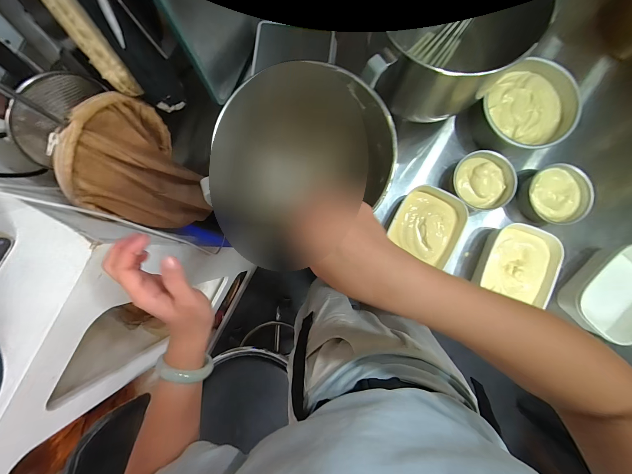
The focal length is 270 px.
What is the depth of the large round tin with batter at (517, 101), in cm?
51.7
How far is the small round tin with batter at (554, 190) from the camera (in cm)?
50.5
